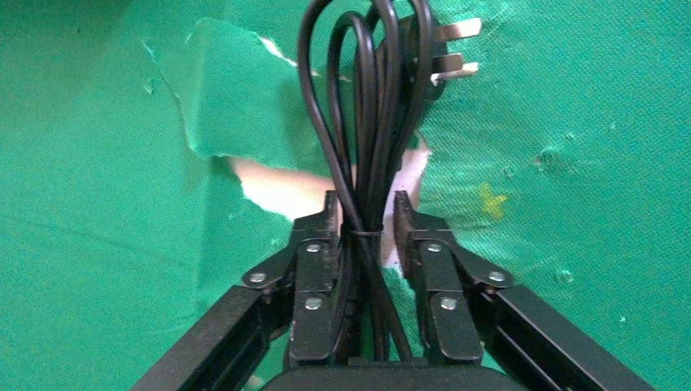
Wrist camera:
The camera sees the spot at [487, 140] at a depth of 7.1 inches.
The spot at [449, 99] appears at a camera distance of 7.2 inches.
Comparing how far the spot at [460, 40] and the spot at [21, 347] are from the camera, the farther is the spot at [21, 347].
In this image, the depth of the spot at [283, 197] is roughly 8.2 inches.
